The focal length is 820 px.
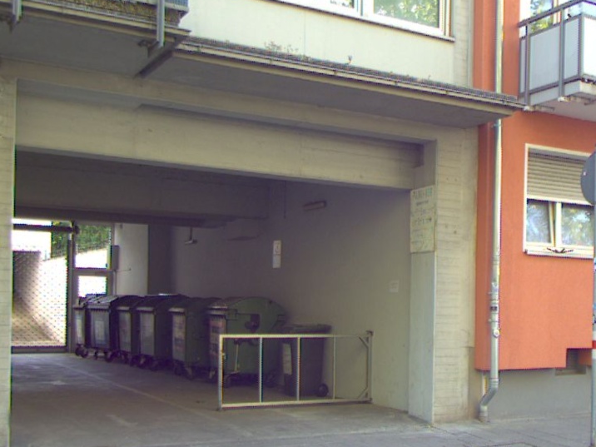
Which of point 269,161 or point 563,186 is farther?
point 563,186

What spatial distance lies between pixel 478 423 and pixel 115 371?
739 cm

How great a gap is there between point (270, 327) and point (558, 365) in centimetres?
470

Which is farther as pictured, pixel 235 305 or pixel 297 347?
pixel 235 305

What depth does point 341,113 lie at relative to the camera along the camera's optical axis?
31.3 feet

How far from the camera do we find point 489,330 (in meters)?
10.0

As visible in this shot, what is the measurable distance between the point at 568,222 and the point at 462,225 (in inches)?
85.6

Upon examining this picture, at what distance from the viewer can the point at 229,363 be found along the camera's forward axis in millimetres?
13155

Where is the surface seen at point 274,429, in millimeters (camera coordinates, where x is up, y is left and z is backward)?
(-2161, 253, -8818)

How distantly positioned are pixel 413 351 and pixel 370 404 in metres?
0.91

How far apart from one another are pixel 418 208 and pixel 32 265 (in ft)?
80.7

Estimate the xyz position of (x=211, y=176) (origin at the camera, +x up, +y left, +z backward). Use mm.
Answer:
(755, 1468, -14304)

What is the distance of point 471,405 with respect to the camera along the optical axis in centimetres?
1010

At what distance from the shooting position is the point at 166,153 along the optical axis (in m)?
9.11

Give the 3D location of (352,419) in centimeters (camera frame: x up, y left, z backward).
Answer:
(-222, -65, -948)

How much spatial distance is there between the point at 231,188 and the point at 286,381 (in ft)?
12.5

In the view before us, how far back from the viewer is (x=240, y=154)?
373 inches

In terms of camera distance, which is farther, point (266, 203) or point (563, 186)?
point (266, 203)

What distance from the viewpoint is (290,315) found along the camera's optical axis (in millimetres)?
13636

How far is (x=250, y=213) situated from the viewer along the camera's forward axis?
1508cm

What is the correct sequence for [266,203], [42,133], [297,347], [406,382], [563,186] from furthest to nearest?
1. [266,203]
2. [297,347]
3. [563,186]
4. [406,382]
5. [42,133]

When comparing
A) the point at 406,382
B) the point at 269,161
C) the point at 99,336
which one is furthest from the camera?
the point at 99,336

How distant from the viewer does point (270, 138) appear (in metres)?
9.70
